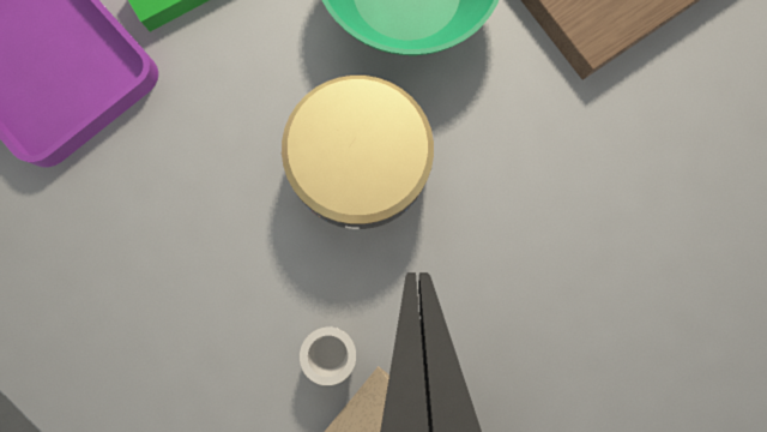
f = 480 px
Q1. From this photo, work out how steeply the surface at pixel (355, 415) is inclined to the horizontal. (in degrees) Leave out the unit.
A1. 63

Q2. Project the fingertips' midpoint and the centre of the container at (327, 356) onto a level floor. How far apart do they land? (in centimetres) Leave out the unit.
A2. 5.2

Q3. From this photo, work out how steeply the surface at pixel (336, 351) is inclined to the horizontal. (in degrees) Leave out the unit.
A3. 0

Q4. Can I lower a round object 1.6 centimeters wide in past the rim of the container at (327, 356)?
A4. yes

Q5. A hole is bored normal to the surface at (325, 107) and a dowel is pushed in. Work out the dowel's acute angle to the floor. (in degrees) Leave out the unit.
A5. 90

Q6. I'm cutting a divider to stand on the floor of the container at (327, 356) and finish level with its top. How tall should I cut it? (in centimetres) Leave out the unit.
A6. 1.7

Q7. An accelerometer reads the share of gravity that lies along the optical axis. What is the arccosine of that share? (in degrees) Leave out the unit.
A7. 8

